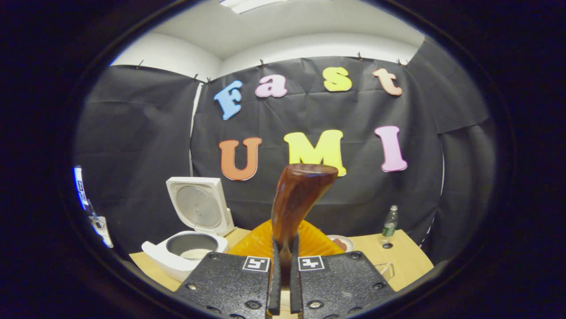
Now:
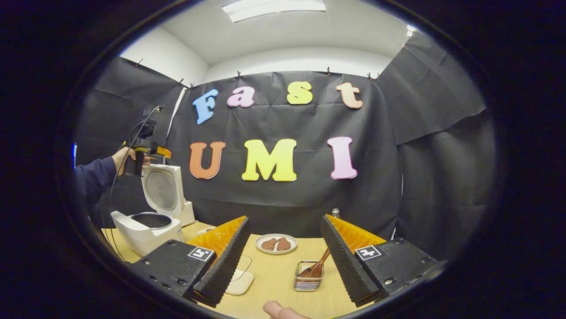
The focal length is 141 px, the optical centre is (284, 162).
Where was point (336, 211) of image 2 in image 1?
[394, 208]
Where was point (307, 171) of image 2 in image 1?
[357, 165]
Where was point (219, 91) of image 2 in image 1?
[242, 83]
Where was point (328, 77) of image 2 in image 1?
[362, 63]
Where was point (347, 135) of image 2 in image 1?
[394, 124]
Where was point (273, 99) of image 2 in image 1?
[309, 86]
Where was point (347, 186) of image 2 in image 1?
[397, 178]
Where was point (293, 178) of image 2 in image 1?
[343, 173]
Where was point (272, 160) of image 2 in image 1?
[318, 154]
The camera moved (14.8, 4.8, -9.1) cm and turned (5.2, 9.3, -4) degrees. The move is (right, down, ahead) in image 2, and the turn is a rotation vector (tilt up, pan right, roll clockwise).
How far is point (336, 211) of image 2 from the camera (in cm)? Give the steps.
Match in image 1: (394, 208)
Lens distortion: too large to triangulate
Depth by eye ≈ 57.2 cm
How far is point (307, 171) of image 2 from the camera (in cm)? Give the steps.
Match in image 1: (357, 165)
Lens distortion: too large to triangulate
Depth by eye ≈ 86.4 cm
